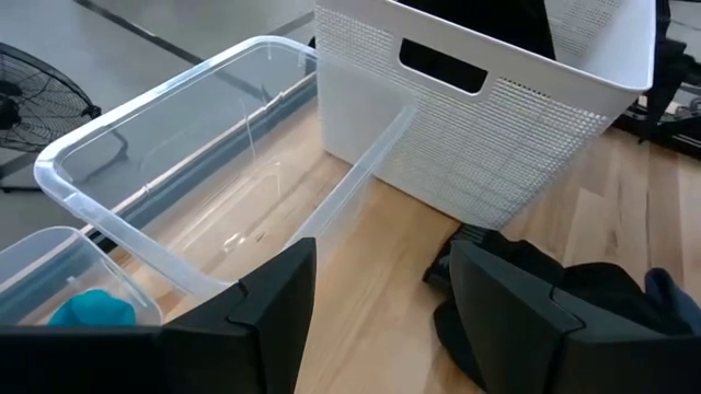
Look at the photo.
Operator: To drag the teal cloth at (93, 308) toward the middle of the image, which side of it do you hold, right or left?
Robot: right
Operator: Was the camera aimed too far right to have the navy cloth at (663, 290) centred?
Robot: no
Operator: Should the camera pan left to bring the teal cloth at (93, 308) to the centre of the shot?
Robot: yes
